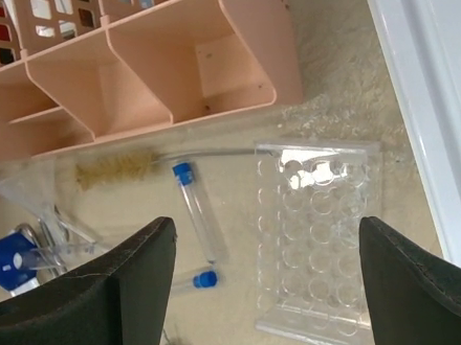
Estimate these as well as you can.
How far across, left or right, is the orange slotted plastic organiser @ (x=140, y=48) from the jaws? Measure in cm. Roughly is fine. Should be 8 centimeters left.
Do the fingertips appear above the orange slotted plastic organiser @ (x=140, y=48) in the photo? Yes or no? No.
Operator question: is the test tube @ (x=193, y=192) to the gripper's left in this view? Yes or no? Yes
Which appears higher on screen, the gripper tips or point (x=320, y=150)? In the shot, point (x=320, y=150) appears higher than the gripper tips.
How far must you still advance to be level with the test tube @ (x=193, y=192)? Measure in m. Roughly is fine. About 0.14 meters, forward only.
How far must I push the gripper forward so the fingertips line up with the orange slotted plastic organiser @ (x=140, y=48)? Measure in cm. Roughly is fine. Roughly 17 centimeters ahead of the tips.
